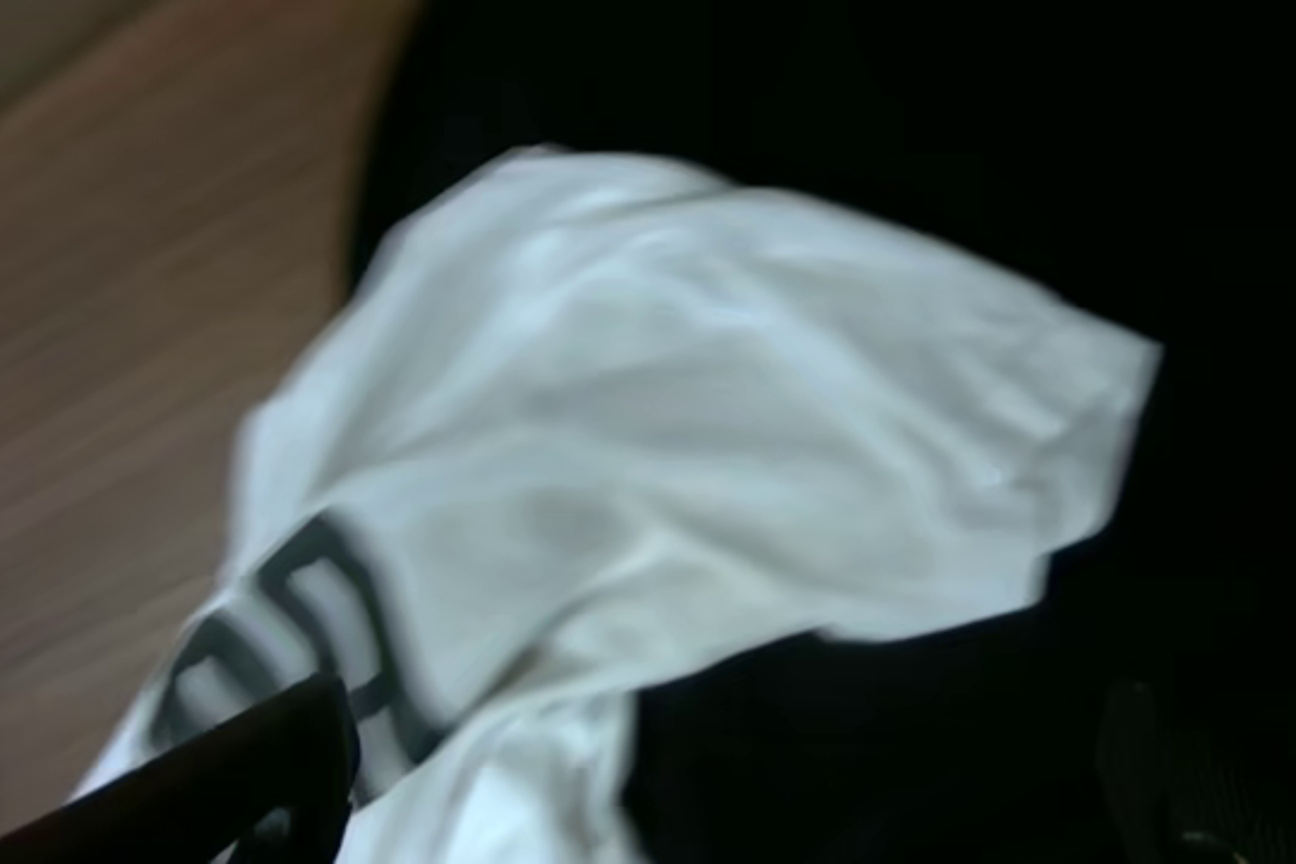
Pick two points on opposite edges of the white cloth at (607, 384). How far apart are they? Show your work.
Actual span ≈ 18.2 cm
Opposite edges: (473, 176), (770, 638)
Span in pixels = sqrt((770 - 473)^2 + (638 - 176)^2) = 549 px
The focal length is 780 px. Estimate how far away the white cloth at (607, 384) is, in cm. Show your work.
Depth = focal length * actual span / span in pixels = 780 * 18.2 / 549 = 25.9 cm
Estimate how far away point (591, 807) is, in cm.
24.4
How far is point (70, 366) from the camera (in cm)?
32.3
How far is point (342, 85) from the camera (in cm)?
29.3
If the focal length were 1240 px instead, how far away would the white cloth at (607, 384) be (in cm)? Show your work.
Depth = focal length * actual span / span in pixels = 1240 * 18.2 / 549 = 41.1 cm
